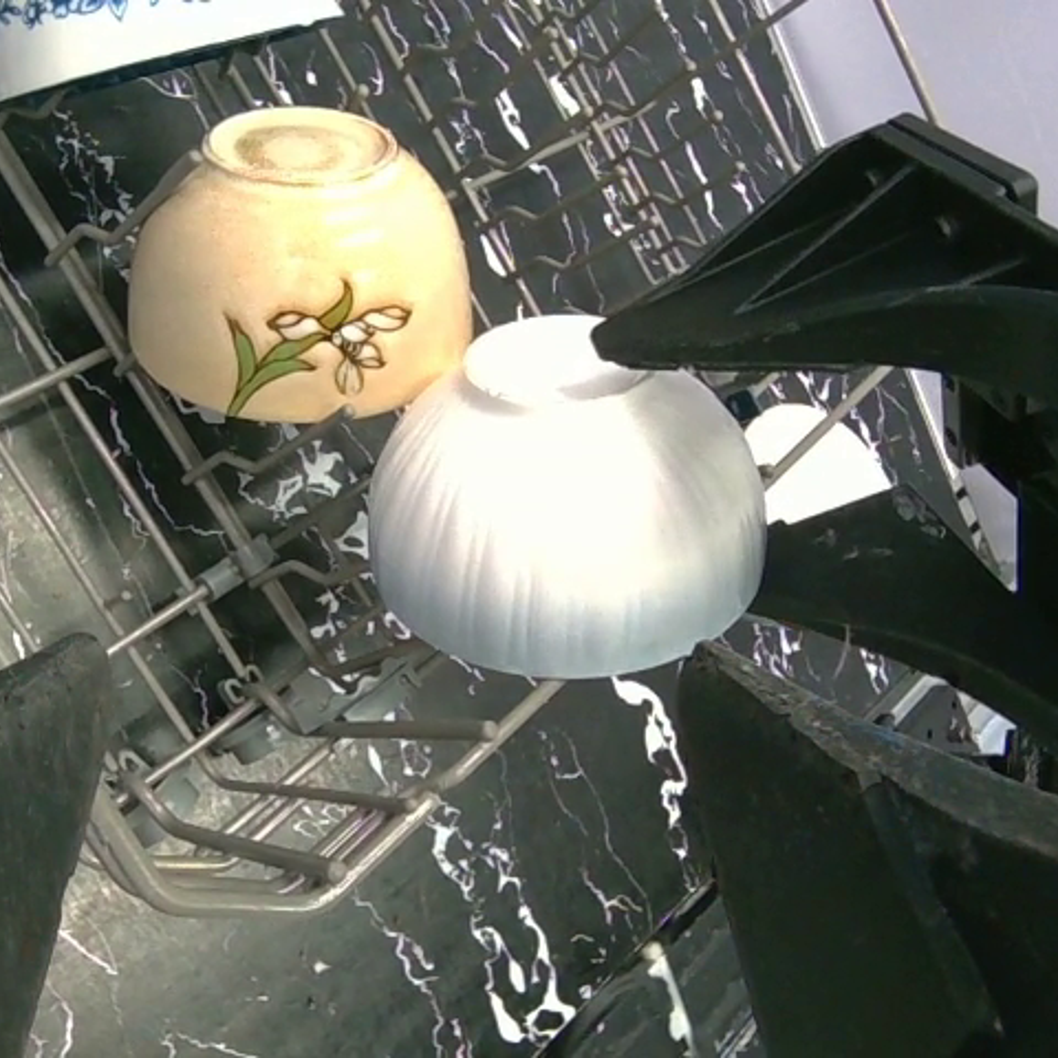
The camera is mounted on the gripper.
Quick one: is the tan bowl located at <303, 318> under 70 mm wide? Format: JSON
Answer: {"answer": false}
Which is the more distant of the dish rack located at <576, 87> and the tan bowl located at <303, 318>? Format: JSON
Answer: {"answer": "dish rack"}
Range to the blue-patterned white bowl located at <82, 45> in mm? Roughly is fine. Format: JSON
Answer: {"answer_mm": 259}
